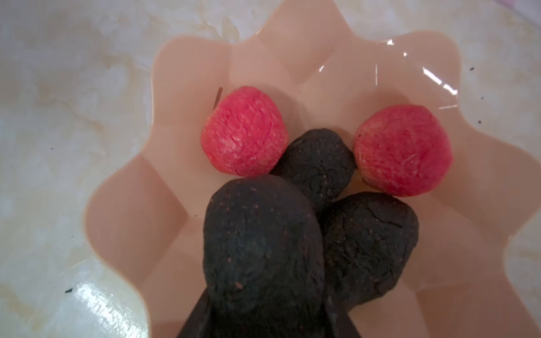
- pixel (313, 179) to pixel (176, 315) dist (meters): 0.107
- pixel (250, 226) vs pixel (176, 315) closest: pixel (250, 226)
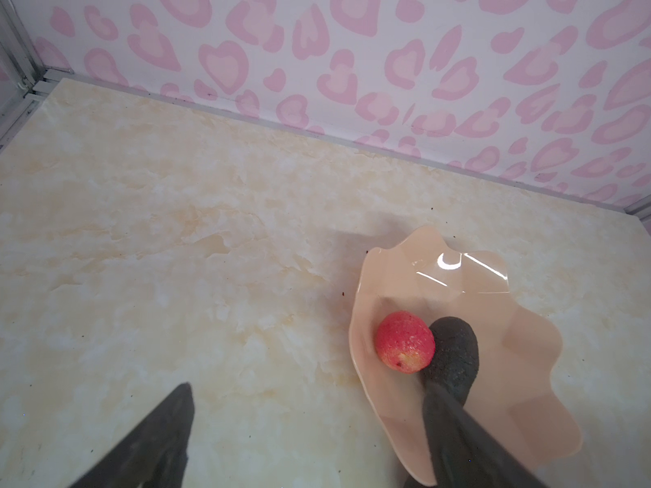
- pixel (410, 238) to pixel (507, 77) dist (meters): 0.297
- pixel (347, 134) vs pixel (84, 111) closest: pixel (84, 111)
